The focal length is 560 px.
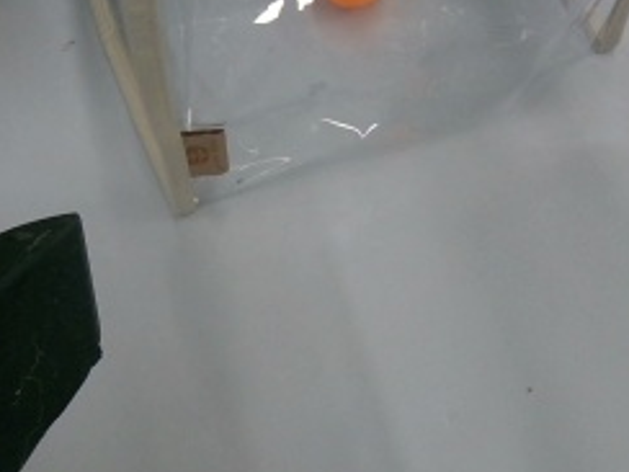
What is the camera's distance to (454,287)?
0.856 ft

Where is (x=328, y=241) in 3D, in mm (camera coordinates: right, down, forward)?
(7, 3, 270)

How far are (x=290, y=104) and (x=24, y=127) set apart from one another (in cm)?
13.9

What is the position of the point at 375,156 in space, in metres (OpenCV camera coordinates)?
(0.031, -0.040, 0.283)

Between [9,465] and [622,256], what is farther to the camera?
[622,256]

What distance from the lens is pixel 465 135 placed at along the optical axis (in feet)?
0.935

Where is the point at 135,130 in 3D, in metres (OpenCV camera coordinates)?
(-0.092, -0.054, 0.292)

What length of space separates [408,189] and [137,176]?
5.33 inches

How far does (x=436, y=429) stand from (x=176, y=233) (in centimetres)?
15.1

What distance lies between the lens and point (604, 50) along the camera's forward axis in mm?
296

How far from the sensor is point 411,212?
273 millimetres

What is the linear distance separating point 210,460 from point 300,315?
0.240ft

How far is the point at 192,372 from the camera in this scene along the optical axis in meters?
0.252

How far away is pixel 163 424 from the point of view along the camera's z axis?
0.246 meters

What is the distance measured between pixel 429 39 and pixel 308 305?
0.520 ft

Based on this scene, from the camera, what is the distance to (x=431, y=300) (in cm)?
25.9

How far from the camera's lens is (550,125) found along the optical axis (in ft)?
0.936

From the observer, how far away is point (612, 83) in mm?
291

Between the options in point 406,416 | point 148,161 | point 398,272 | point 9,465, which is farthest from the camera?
point 148,161

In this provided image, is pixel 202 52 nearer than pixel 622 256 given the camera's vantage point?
No

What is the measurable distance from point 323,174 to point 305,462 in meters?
0.135

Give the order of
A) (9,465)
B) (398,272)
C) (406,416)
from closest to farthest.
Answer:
(9,465) < (406,416) < (398,272)

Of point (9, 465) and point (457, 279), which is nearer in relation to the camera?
point (9, 465)
